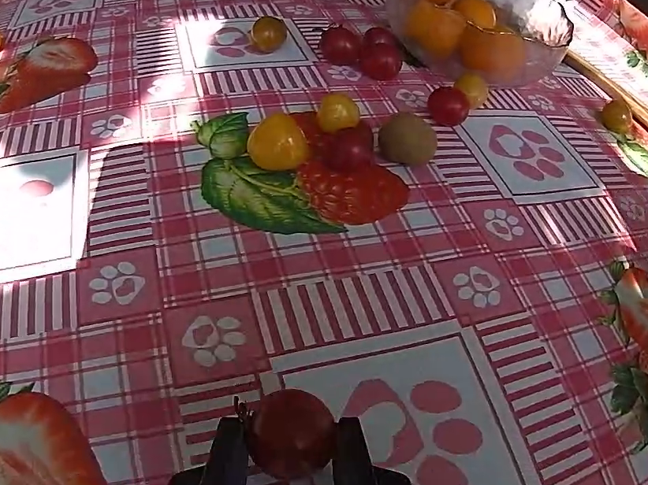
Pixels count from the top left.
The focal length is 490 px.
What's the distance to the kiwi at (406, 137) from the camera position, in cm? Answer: The depth is 19.2 cm.
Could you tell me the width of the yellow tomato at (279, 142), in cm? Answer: I'd say 2.3 cm.
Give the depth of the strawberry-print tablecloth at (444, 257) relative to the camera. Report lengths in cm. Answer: Approximately 17.9 cm.
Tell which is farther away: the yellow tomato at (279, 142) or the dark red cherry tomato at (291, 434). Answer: I'd go with the yellow tomato.
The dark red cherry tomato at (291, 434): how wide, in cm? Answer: I'd say 2.1 cm.
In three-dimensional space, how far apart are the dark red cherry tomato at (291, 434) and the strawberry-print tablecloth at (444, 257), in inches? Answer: Approximately 4.0 in.
